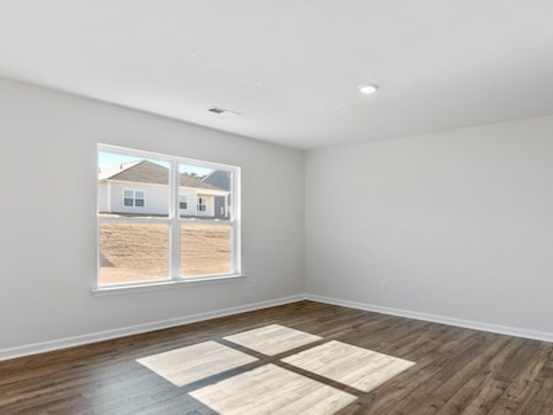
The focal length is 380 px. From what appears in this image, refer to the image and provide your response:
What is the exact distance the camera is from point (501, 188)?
416 cm

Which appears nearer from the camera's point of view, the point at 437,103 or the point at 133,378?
the point at 133,378

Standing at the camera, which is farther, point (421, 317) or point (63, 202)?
point (421, 317)

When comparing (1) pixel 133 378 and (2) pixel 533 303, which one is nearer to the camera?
(1) pixel 133 378

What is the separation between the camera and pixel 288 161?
6.16 metres

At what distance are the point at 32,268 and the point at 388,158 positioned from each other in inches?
170

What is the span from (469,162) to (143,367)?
4.18 meters

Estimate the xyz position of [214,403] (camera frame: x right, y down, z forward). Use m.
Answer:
(-0.40, 1.34, 2.58)

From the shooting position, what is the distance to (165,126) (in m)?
4.73

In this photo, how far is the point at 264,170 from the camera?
582 cm

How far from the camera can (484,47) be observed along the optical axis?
2502 millimetres

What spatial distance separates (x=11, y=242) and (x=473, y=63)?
13.9 feet

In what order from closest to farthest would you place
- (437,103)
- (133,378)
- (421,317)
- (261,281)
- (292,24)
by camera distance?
1. (292,24)
2. (133,378)
3. (437,103)
4. (421,317)
5. (261,281)

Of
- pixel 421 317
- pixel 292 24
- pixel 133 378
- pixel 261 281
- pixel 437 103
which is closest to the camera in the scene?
pixel 292 24

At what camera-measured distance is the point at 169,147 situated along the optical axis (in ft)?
15.6

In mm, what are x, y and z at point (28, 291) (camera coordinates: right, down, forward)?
(-2239, 777, 3756)

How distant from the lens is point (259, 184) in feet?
18.8

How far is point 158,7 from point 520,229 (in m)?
4.11

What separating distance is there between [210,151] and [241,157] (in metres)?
0.51

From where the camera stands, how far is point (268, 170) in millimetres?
5875

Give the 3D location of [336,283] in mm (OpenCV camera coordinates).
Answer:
(981, 1209, 5862)

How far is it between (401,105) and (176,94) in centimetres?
224

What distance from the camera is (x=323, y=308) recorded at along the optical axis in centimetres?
551
